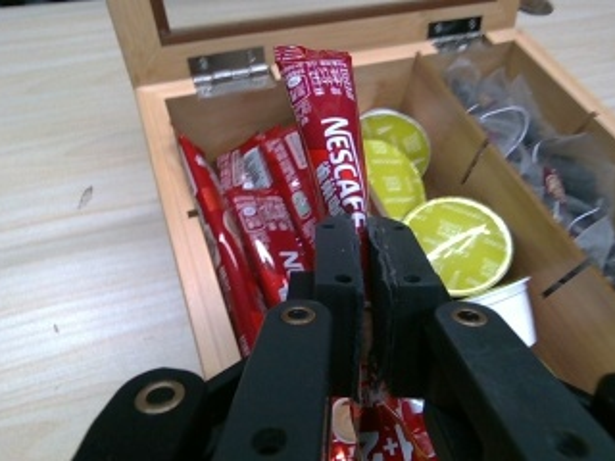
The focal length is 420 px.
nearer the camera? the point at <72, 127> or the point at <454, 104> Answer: the point at <454, 104>
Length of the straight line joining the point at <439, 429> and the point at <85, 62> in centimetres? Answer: approx. 35.4 cm
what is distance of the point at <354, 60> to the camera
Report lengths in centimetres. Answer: approx. 22.2 cm
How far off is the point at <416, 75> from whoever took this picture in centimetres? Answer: approx. 23.3 cm
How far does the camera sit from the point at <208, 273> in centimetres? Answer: approx. 14.6 cm
